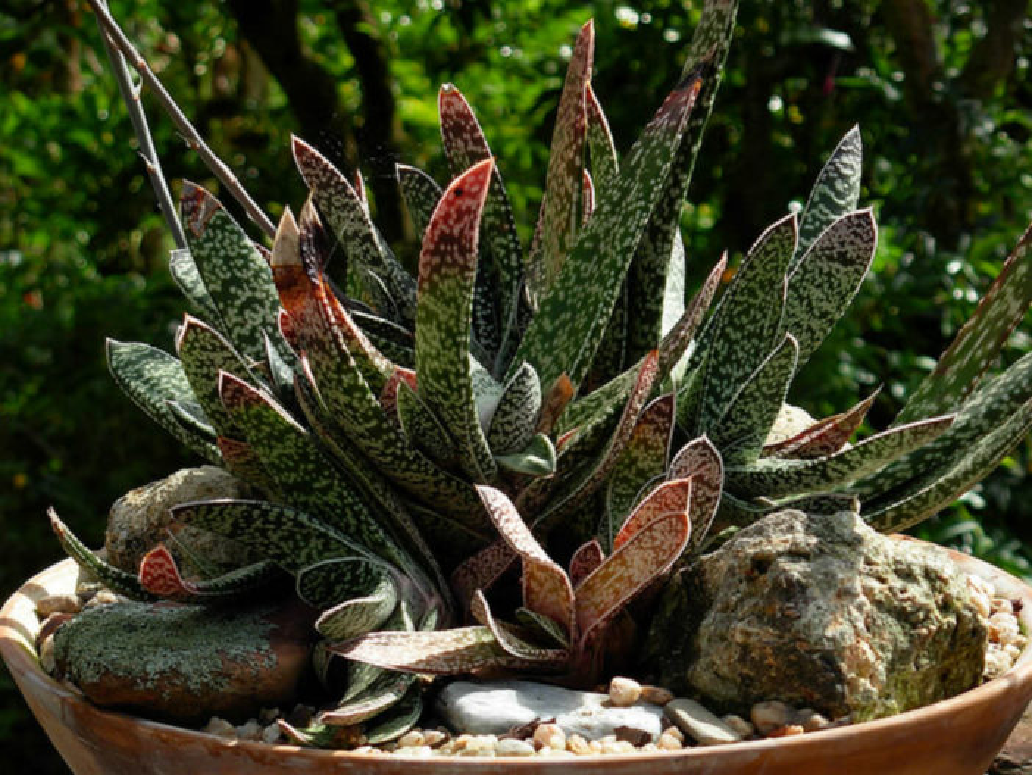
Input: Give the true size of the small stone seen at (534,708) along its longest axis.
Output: 84 millimeters.
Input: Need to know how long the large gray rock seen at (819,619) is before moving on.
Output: 124 millimeters.
